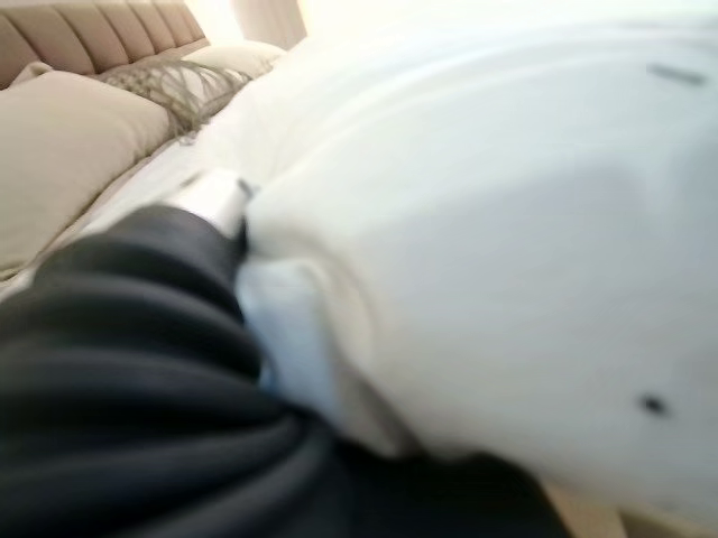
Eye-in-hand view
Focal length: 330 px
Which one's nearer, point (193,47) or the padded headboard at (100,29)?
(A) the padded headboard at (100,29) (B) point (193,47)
(A) the padded headboard at (100,29)

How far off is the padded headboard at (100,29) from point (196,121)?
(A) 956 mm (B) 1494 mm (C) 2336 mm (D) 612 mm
(D) 612 mm

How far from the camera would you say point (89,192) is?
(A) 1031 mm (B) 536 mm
(B) 536 mm

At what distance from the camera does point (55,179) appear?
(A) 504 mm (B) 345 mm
(A) 504 mm

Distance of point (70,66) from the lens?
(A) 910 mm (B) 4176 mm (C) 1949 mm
(A) 910 mm

